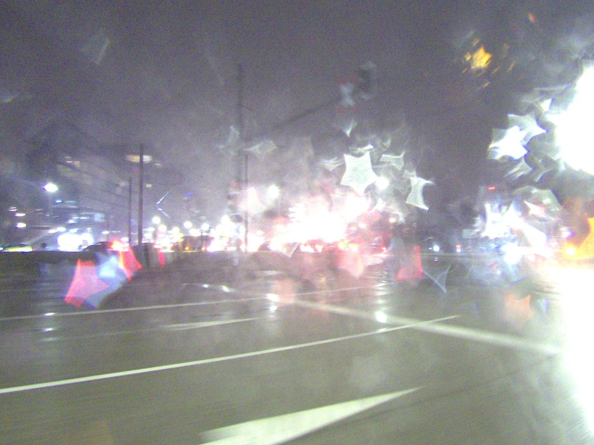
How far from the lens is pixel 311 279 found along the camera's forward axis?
524 inches

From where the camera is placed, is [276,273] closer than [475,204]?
Yes

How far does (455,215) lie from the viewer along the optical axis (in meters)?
45.6

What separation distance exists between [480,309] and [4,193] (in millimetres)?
73441

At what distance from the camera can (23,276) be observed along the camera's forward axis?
42.6 feet

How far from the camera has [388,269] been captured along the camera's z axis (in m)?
17.0

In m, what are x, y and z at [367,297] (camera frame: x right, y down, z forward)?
(1.65, 1.69, 9.42)

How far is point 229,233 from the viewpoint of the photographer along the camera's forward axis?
17.8 meters

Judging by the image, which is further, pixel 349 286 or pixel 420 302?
pixel 349 286

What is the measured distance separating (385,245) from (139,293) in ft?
165

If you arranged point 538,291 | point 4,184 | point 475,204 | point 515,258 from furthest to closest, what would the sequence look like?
1. point 4,184
2. point 515,258
3. point 475,204
4. point 538,291

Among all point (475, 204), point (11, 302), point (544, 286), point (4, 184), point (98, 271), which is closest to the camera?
point (11, 302)

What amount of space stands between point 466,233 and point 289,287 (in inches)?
1537

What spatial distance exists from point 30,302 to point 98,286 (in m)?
2.69

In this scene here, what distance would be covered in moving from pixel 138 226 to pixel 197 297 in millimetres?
25360

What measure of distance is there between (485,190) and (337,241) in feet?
57.1

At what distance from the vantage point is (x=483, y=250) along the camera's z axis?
44.4 metres

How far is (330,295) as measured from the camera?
987cm

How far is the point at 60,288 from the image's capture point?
10.9 metres

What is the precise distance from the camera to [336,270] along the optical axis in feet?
53.2

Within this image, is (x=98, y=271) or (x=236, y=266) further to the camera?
(x=236, y=266)

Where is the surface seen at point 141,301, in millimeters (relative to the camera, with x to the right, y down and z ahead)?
(-3360, 1646, 9002)

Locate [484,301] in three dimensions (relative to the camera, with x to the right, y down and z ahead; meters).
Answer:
(4.30, 1.74, 9.08)
